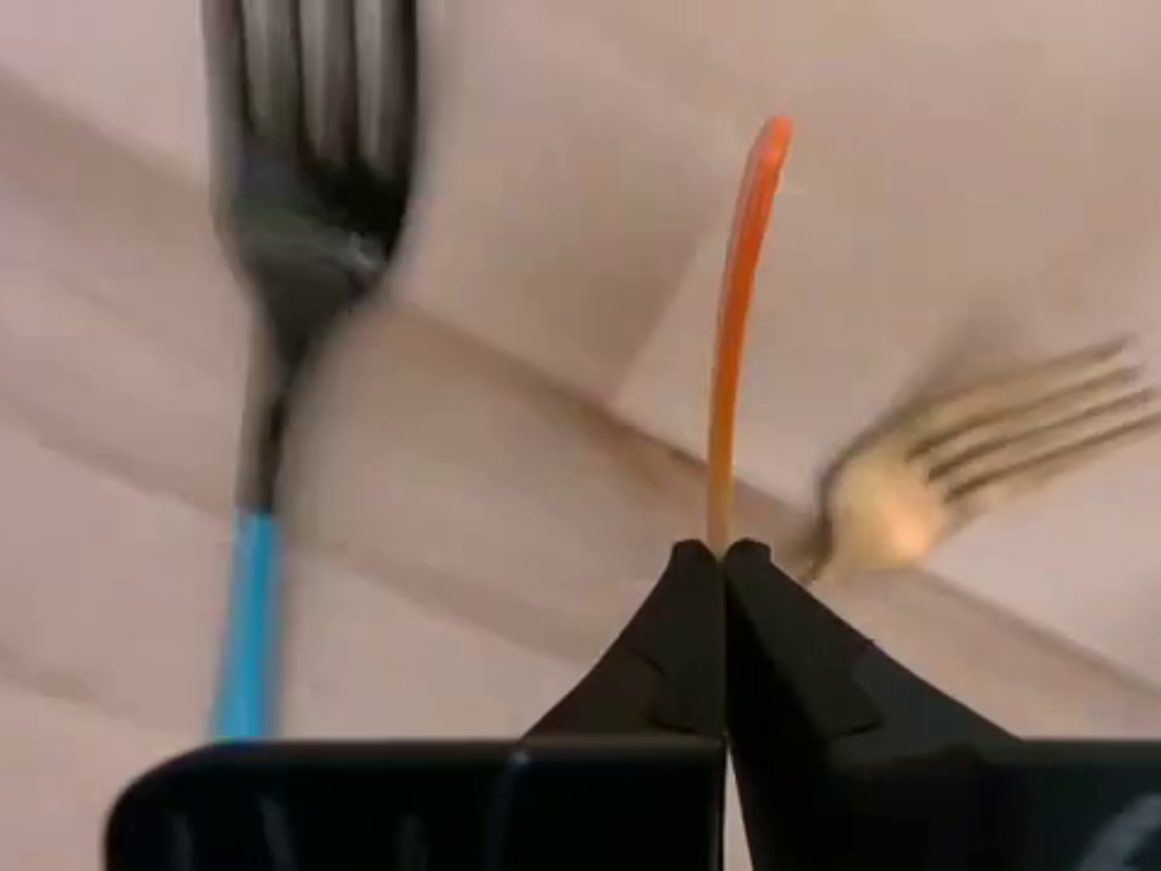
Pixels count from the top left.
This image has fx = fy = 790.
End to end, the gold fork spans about 5.4 centimetres.
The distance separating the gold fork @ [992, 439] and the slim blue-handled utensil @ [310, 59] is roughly 11.1 centimetres.
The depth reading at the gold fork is 12.2 centimetres.
